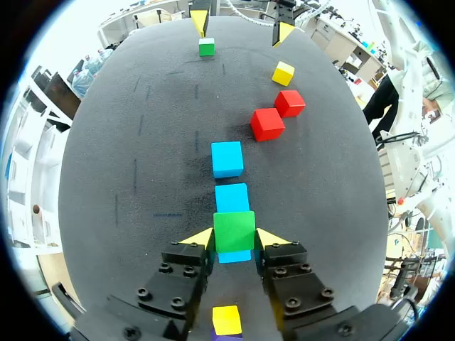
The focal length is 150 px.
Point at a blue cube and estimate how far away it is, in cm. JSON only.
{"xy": [226, 153], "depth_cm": 15.0}
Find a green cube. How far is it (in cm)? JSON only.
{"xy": [234, 227], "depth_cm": 10.3}
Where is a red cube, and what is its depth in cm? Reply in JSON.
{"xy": [289, 103], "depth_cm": 17.8}
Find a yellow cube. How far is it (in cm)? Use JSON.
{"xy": [283, 74], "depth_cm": 20.3}
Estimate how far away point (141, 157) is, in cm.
16.9
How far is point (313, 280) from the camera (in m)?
0.049
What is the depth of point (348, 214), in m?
0.181
